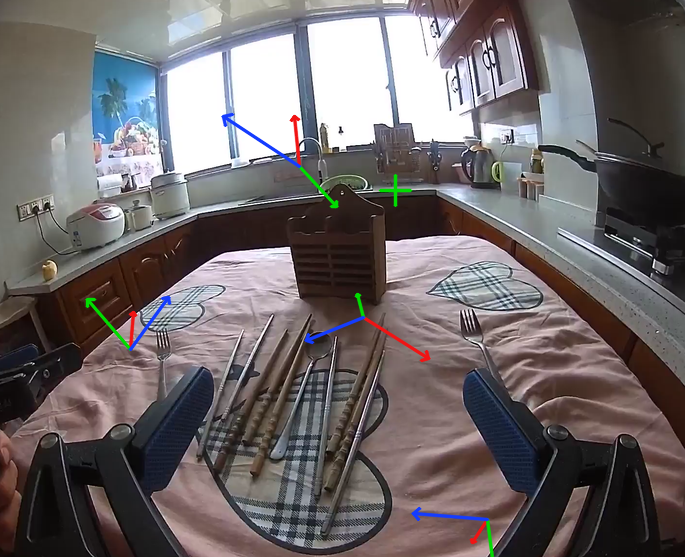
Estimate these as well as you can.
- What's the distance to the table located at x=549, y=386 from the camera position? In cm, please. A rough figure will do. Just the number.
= 23
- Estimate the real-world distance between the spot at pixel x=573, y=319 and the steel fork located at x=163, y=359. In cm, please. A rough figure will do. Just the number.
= 57
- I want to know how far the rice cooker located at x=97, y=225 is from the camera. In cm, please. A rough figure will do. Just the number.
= 102
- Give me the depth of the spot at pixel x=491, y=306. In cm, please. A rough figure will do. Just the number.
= 39
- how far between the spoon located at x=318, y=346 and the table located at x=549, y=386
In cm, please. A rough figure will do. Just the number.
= 27
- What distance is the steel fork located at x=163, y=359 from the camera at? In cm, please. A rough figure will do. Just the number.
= 34
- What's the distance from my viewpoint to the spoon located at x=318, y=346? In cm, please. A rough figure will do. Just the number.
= 36
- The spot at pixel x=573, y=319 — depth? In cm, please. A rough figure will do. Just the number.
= 32
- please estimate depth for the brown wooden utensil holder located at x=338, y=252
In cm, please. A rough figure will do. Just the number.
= 44
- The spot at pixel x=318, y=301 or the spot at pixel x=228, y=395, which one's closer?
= spot at pixel x=228, y=395
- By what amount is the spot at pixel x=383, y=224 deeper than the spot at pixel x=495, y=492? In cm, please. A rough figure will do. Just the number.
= 30
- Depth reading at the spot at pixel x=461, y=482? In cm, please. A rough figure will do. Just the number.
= 17
